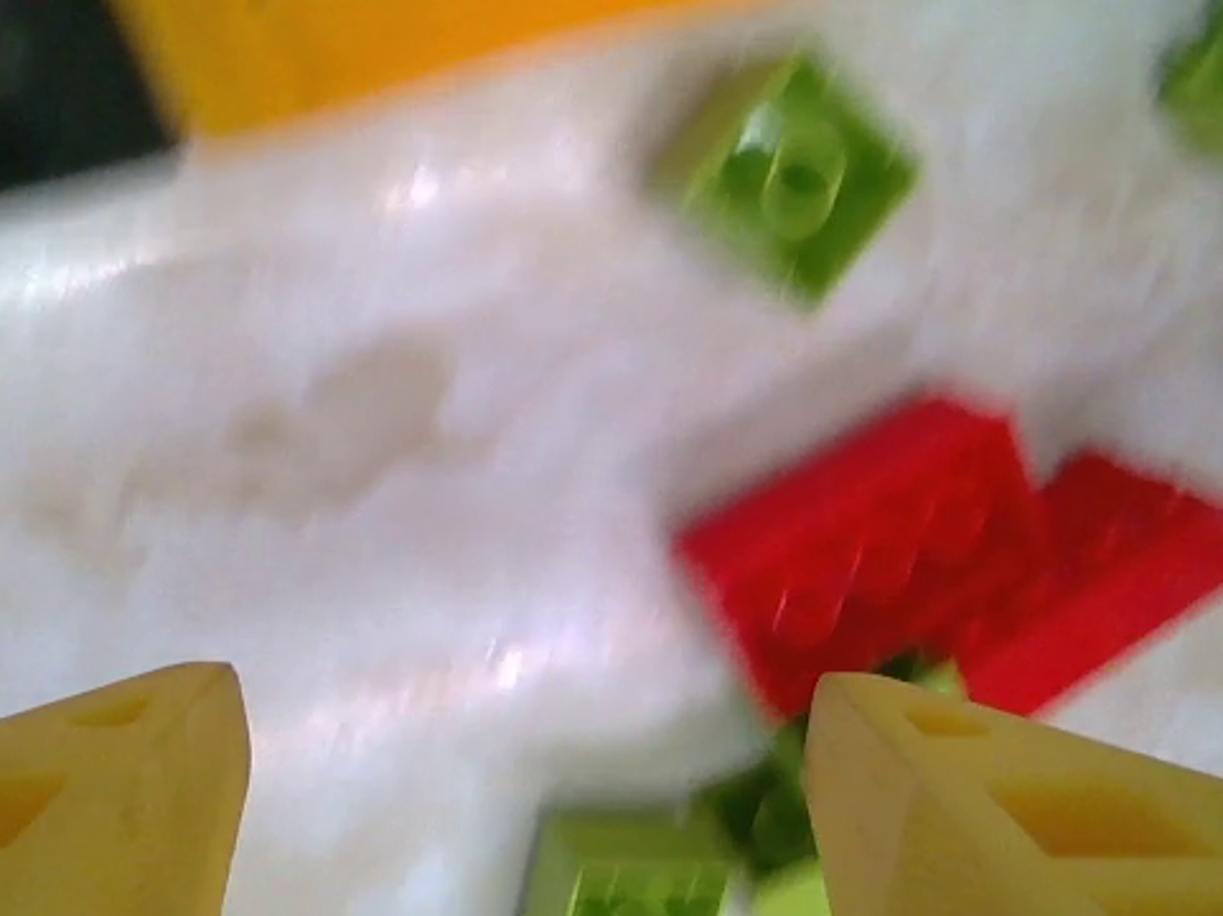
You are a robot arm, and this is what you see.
- How wide is the red lego located at (855, 555), so I know how far to open the claw? I need it in cm. No need to be exact. Digits only.
= 4
- In the real world, how long is the red lego located at (855, 555)? I need it in cm. No need to be exact. Digits only.
= 6
- What distance separates the red lego located at (855, 555) from the camera? I need it in cm. No need to be exact. Digits only.
= 18
